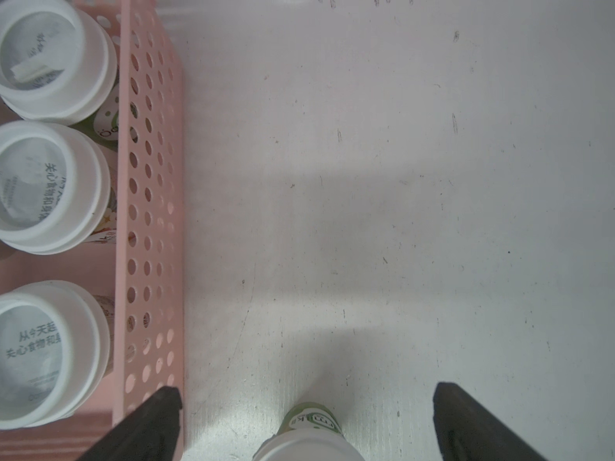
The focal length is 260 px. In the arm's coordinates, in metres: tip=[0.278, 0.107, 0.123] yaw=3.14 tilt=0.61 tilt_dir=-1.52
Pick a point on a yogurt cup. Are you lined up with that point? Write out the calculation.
Yogurt cup: at (308, 444)
Going straight down, the gripper lands at: (300, 335)
Gap right in the picture ≈ 0.003 m
Gap up in the picture ≈ -0.036 m
Picture right, in the arm's axes = (cos(yaw), sin(yaw)) = (cos(3.14), sin(3.14)) = (-1.000, 0.002)
Picture up, in the arm's axes = (-sin(yaw), cos(yaw)) = (-0.002, -1.000)
Move = gap right × picture right + gap up × picture up = 0.003 × (-1.000, 0.002) + (-0.036) × (-0.002, -1.000) = (-0.003, 0.036) m
Goal = tip + move = (0.278, 0.107) + (-0.003, 0.036) = (0.275, 0.143) m
Distance to move = √((-0.003)² + 0.036²) = 0.036 m
Lined up (within 0.02 m)? 0.036 ≥ 0.02, so no
